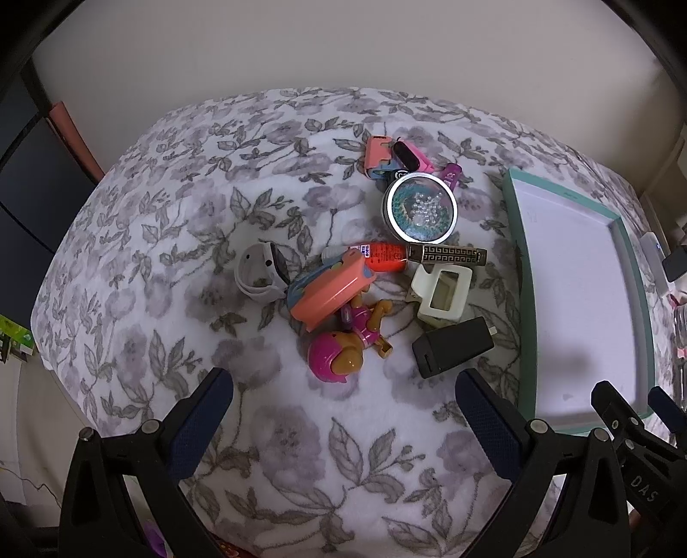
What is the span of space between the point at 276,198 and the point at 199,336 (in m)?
0.176

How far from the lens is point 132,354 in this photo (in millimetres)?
221

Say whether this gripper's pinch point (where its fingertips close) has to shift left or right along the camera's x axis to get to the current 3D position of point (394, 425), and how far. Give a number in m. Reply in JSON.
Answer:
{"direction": "right", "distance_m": 0.041}

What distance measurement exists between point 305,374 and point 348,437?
0.203 ft

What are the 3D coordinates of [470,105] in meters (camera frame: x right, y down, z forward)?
(0.247, -0.365, 0.366)

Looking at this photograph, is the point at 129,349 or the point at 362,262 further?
the point at 129,349

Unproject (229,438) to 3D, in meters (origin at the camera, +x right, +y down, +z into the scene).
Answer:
(-0.096, 0.122, 0.185)

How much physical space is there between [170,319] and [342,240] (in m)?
0.199

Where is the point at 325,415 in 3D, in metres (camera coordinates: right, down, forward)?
(-0.013, 0.094, 0.191)

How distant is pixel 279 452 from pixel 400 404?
104mm

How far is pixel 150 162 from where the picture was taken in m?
0.384

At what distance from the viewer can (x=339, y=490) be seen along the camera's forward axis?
6.48 inches

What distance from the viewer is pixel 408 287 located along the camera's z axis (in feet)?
0.756

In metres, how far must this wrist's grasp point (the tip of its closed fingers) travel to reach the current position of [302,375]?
0.088

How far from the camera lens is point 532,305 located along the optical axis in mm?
183

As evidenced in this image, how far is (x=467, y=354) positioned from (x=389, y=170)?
0.216 m

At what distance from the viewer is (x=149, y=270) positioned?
0.264 meters

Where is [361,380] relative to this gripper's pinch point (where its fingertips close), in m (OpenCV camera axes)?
(0.015, 0.033, 0.071)

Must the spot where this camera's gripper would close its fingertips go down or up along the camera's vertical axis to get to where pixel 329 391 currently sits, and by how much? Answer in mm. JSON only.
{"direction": "down", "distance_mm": 42}

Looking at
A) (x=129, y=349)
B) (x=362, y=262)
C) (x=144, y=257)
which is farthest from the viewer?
(x=144, y=257)

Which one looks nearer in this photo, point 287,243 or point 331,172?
point 287,243

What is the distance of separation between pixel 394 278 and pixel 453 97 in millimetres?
423

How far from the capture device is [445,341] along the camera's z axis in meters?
0.168

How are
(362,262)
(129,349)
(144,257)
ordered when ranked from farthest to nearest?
(144,257) → (129,349) → (362,262)

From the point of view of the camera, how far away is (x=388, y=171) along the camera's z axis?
27.8 centimetres

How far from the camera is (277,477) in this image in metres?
0.170
